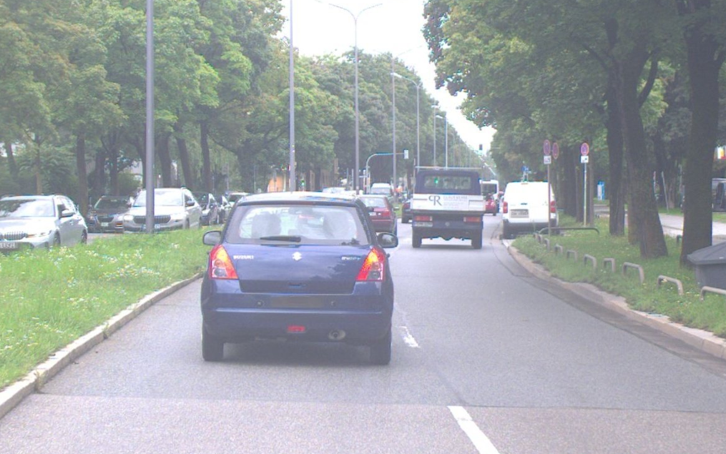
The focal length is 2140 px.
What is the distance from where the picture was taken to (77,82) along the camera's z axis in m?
70.5

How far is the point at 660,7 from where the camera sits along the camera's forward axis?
31782 mm

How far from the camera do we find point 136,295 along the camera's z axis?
2569 centimetres

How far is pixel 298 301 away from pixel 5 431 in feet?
16.1

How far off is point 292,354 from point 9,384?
388cm

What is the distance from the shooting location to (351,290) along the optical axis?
17.7 meters

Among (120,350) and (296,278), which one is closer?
(296,278)

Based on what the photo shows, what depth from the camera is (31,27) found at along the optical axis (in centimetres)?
6806

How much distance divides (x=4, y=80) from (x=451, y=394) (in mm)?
52980

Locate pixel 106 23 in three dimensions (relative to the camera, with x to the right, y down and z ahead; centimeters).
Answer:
(-957, -754, 7950)

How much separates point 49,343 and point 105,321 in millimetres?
4052

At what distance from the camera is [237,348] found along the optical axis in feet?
58.5

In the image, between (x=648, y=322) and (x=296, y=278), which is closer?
(x=296, y=278)

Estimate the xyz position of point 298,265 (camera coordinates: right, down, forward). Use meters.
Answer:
(-0.54, 0.31, 17.70)

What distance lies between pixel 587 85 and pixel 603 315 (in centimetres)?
2638

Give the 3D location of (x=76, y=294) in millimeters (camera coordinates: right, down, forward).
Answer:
(-3360, 788, 24992)

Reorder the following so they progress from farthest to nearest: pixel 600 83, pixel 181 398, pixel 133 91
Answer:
pixel 133 91
pixel 600 83
pixel 181 398

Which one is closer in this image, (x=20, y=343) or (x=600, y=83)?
(x=20, y=343)

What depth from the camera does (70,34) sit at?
7087cm

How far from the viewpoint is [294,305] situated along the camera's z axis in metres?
17.7

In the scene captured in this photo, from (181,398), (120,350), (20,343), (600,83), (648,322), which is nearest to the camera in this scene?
(181,398)

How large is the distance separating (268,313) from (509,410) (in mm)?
2580

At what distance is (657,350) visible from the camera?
22601 mm
